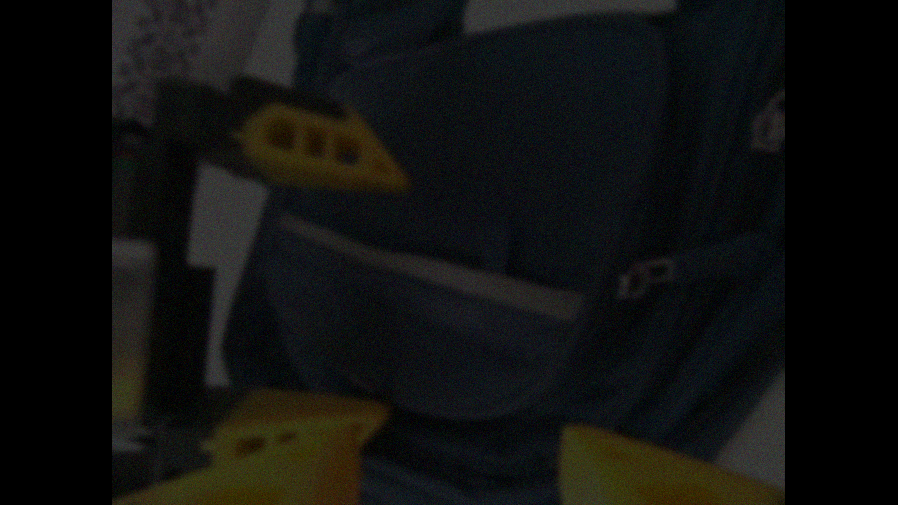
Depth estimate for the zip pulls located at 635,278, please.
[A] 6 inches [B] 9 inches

A

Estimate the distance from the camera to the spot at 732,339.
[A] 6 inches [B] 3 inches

A

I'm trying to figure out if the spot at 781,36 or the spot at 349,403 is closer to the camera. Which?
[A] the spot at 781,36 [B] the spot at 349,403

A

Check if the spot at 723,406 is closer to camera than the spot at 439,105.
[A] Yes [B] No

A

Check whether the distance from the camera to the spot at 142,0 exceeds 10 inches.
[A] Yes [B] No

A

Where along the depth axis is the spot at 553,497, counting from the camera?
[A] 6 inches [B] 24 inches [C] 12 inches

A

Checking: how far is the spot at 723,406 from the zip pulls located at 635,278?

2 inches

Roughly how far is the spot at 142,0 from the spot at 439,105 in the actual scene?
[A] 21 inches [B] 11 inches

A

